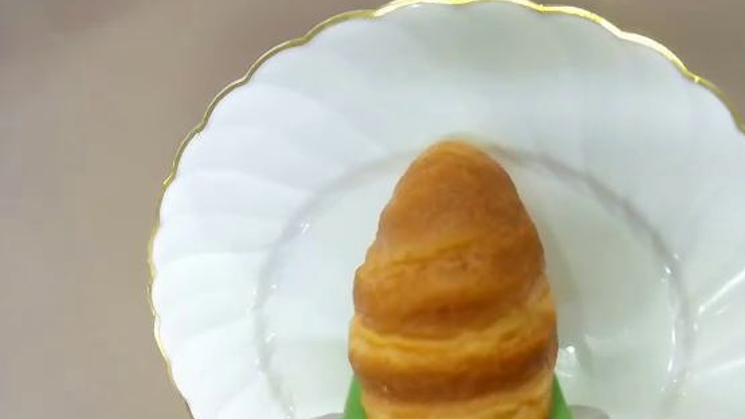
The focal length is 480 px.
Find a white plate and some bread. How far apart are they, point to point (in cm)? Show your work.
White plate: pixel (671, 159), depth ≈ 10.6 cm
Bread: pixel (454, 335), depth ≈ 9.9 cm
Offset across the image ≈ 6.7 cm
Depth offset = 10.6 - 9.9 = 0.7 cm
Distance = √(offset across the image² + depth offset²) = √(6.7² + 0.7²) = 6.7 cm
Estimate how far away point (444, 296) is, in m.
0.098
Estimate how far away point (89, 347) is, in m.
0.191
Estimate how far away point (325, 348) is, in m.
0.148
